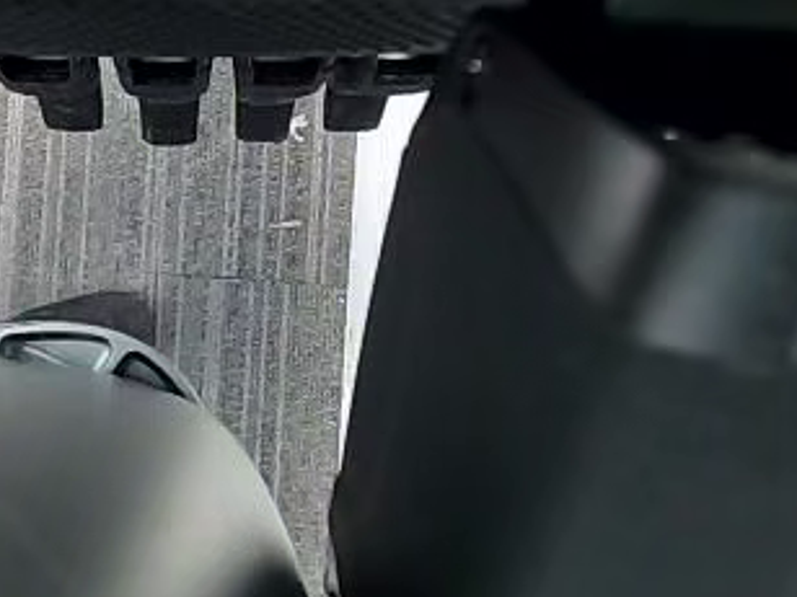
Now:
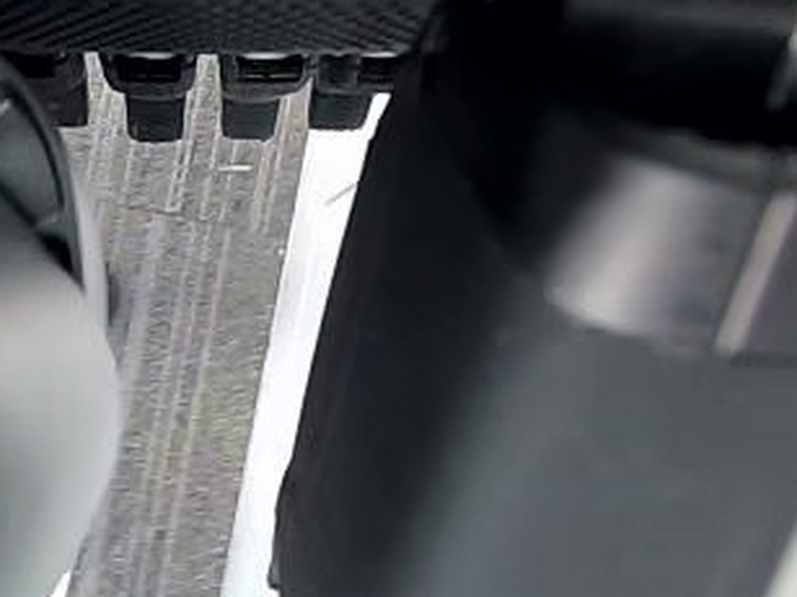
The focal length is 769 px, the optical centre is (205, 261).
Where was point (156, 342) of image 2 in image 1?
[231, 405]
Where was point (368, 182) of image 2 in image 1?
on the gripper
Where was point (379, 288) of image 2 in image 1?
on the gripper
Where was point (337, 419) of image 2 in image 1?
on the gripper
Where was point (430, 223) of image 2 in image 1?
on the gripper
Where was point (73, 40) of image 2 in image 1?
on the gripper
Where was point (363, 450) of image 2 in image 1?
on the gripper
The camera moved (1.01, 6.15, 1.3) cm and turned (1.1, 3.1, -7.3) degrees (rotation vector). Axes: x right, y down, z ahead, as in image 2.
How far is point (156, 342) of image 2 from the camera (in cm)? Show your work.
Same point in image 1: (231, 405)
Lens distortion: small
Corrected for the turn = (231, 405) rotated by (-1.1, -3.1, 7.3) degrees = (170, 420)
Shift in y = 420 - 342 = 78 px
Pixels from centre = 420 - 261 = 159 px
Depth = (focal length * move down - pixels from centre * move ahead) / shift = (769 * 6.15 - 159 * 1.3) / 78 = (4729.35 - 206.7) / 78 = 4522.65 / 78 = 58.0 cm
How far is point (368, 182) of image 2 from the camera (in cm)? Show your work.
Same point in image 1: it moves with the camera, so can't triangulate
Estimated depth ~ 7.2 cm
